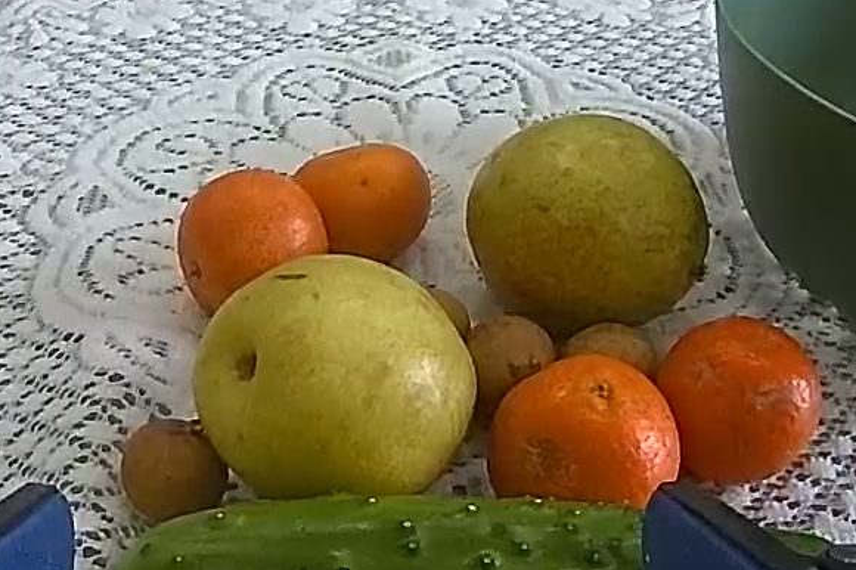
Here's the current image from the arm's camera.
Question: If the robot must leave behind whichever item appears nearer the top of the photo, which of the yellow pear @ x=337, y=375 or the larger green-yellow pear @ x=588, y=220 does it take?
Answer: the yellow pear

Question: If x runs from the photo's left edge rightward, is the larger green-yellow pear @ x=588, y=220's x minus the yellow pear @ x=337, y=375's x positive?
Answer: yes

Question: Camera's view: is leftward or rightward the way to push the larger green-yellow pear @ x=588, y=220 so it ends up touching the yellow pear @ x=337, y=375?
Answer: leftward

